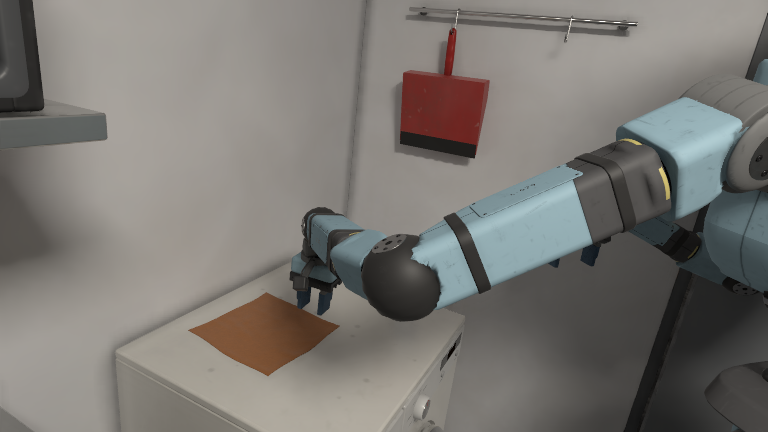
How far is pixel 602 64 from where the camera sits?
120.2 cm

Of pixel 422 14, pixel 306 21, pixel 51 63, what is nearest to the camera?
pixel 51 63

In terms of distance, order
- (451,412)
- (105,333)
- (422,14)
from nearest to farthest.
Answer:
1. (105,333)
2. (422,14)
3. (451,412)

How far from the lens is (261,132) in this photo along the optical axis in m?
1.18

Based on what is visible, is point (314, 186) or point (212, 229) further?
point (314, 186)

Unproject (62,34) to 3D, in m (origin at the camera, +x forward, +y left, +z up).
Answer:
(0.724, 0.497, 0.281)

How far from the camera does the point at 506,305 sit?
4.842ft

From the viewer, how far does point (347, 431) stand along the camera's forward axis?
31.77 inches

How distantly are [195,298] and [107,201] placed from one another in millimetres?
345

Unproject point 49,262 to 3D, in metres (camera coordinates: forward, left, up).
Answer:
(0.790, 0.564, -0.078)

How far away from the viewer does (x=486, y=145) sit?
138.7 cm

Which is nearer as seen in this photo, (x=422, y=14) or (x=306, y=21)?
(x=306, y=21)

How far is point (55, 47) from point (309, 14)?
0.66 meters

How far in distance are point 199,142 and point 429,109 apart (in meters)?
0.66

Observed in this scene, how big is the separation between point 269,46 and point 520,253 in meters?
0.87

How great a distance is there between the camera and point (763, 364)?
2.427ft

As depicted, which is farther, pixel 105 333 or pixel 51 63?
pixel 105 333

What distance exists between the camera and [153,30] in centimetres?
85.5

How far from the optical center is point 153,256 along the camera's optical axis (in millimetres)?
976

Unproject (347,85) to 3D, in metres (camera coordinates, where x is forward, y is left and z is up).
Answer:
(1.477, 0.115, 0.412)

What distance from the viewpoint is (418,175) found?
1511mm

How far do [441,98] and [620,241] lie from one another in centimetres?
63.2

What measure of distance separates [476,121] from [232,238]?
72.9 cm
